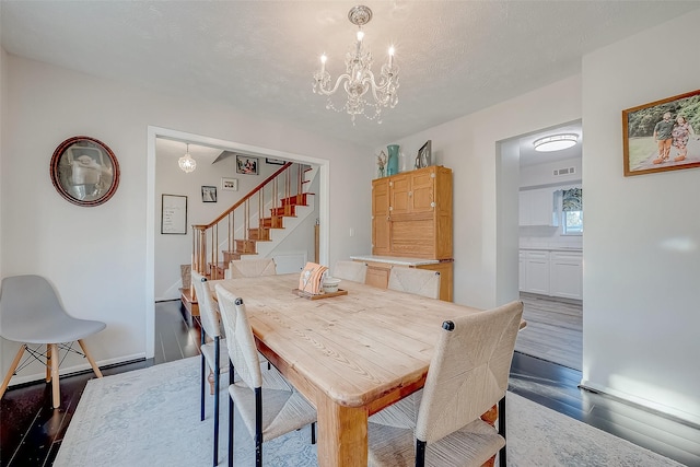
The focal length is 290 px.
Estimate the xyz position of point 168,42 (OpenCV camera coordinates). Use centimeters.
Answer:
(-129, -137, 209)

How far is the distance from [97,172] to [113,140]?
321 millimetres

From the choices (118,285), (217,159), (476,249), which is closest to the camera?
(118,285)

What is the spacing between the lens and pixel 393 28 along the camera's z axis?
193 cm

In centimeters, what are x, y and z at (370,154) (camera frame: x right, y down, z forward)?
(32, -126, 465)

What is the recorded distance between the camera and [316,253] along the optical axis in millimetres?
6098

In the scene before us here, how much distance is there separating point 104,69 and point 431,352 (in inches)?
129

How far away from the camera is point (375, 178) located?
179 inches

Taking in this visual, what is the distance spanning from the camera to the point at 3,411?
191 cm

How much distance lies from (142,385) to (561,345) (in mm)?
3874

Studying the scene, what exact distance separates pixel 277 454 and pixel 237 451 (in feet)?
0.71

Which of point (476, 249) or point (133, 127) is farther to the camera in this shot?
point (476, 249)

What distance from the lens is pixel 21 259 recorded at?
2293mm

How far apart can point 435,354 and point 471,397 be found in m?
0.29

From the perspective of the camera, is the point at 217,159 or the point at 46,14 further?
the point at 217,159

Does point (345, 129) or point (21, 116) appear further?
point (345, 129)

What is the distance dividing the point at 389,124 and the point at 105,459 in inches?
149

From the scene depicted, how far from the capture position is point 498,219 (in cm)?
316

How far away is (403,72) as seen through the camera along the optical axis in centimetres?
247

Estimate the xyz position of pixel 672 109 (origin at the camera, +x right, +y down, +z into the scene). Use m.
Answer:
(2.09, -0.80, 1.89)

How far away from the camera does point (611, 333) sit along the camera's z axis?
215cm

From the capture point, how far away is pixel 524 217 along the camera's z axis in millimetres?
6152

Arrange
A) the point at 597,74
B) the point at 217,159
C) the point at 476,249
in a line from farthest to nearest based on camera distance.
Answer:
the point at 217,159, the point at 476,249, the point at 597,74
